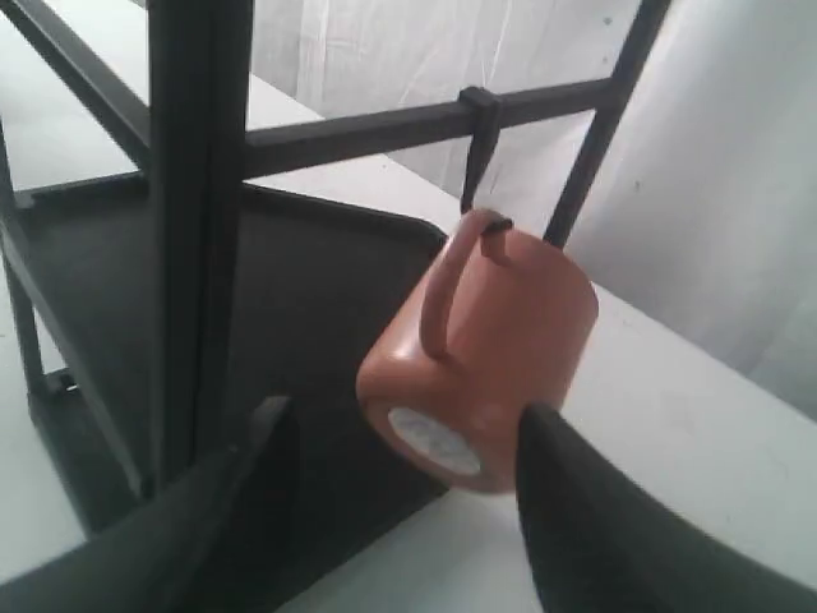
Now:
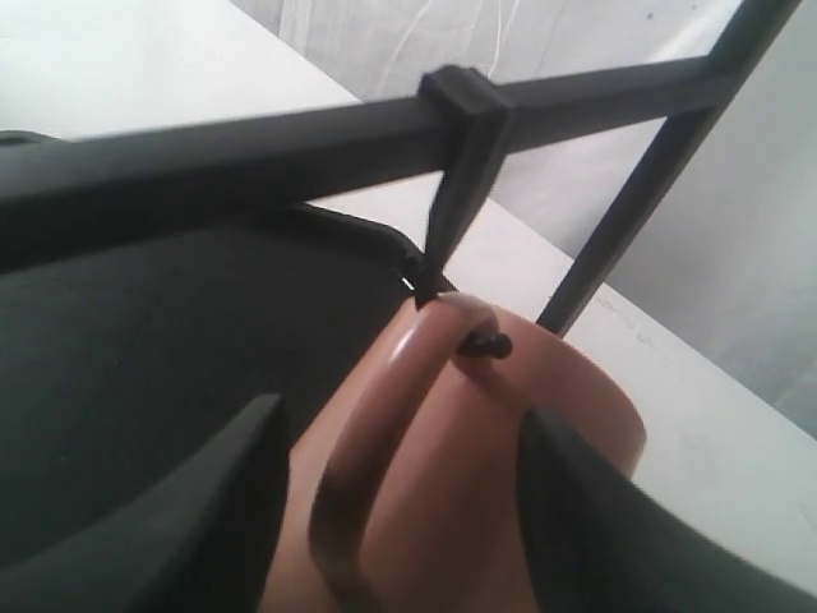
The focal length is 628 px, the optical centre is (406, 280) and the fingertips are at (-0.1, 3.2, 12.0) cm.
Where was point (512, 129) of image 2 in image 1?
[503, 113]
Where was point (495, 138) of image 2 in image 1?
[495, 117]
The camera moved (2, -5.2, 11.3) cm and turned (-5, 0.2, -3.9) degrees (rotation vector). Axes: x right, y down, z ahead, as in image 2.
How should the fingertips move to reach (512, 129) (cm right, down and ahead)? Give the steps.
Same point in image 1: (503, 113)
Lens distortion: small
Without the rotation = (503, 113) rotated by (5, -0.2, 3.9) degrees = (517, 60)
Parallax in y = 60 - 129 = -69 px
Pixels from centre = 60 - 280 = -220 px
Depth = (focal length · move down - pixels from centre · move ahead) / parallax = (628 · (-5.2) - (-220) · 11.3) / (-69) = (-3265.6 - (-2486)) / (-69) = -779.6 / (-69) = 11.3 cm
Right of the camera = (x - centre x) · depth / focal length = (512 - 406) · 11.3 / 628 = 1.9 cm
Down from the camera = (y - centre y) · depth / focal length = (129 - 280) · 11.3 / 628 = -2.7 cm
Offset = (right, down, depth) - fingertips = (1.9, -2.7, 11.3) - (-0.1, 3.2, 12.0) = (2.0, -5.9, -0.7) cm
Between the fingers? no
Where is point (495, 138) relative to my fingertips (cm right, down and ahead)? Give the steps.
Same point in image 1: (495, 117)
Lens distortion: small
Without the rotation = (495, 117) rotated by (5, -0.2, 3.9) degrees = (508, 64)
Parallax in y = 64 - 138 = -74 px
Pixels from centre = 64 - 280 = -216 px
Depth = (focal length · move down - pixels from centre · move ahead) / parallax = (628 · (-5.2) - (-216) · 11.3) / (-74) = (-3265.6 - (-2440.8)) / (-74) = -824.8 / (-74) = 11.1 cm
Right of the camera = (x - centre x) · depth / focal length = (495 - 406) · 11.1 / 628 = 1.6 cm
Down from the camera = (y - centre y) · depth / focal length = (138 - 280) · 11.1 / 628 = -2.5 cm
Offset = (right, down, depth) - fingertips = (1.6, -2.5, 11.1) - (-0.1, 3.2, 12.0) = (1.7, -5.7, -0.9) cm
Between the fingers? no
